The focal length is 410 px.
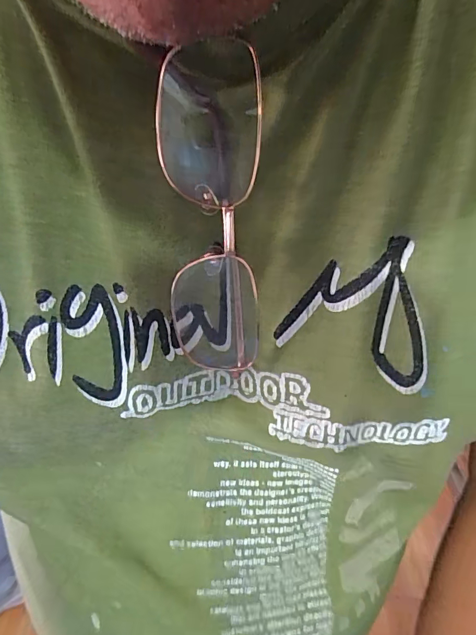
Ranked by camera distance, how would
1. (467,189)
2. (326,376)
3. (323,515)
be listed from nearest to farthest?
(467,189)
(326,376)
(323,515)

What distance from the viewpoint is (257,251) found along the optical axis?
0.16m

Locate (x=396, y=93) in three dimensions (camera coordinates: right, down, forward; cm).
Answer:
(5.3, -7.5, 13.7)

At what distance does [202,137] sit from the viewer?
0.15 metres

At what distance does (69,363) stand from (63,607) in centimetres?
16.9

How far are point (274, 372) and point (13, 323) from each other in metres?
0.11

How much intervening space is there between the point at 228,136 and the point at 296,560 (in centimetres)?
20.9

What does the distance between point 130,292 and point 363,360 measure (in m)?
0.09

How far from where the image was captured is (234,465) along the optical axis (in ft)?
0.70

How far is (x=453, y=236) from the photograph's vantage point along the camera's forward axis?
14.6 cm

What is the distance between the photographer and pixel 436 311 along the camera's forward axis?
0.511 ft

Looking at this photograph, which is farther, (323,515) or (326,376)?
(323,515)

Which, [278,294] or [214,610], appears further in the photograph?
[214,610]

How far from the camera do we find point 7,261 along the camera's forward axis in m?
0.15

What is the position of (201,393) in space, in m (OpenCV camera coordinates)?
(-0.017, 0.035, 0.193)

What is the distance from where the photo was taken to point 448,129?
0.458 ft

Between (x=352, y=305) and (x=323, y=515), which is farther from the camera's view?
(x=323, y=515)

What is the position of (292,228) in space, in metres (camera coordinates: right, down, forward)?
(0.020, -0.033, 0.154)

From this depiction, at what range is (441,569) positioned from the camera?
0.777 feet

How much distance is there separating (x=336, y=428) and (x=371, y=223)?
87 mm

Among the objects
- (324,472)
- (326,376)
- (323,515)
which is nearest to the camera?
(326,376)

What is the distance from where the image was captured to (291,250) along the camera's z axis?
6.19 inches

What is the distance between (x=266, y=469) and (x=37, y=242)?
0.15 m
